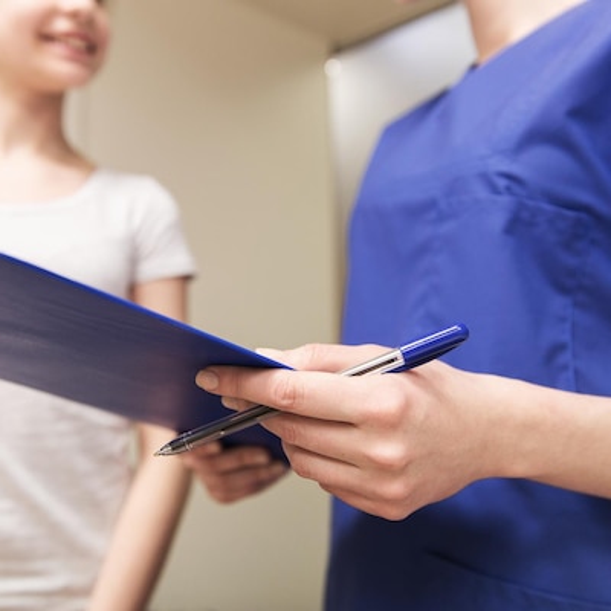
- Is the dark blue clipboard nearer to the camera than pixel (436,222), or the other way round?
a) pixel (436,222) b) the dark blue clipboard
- b) the dark blue clipboard
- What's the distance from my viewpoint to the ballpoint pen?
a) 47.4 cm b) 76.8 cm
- a) 47.4 cm
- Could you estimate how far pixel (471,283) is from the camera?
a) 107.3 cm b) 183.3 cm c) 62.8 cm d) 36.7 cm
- c) 62.8 cm
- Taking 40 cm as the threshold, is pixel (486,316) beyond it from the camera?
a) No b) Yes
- b) Yes
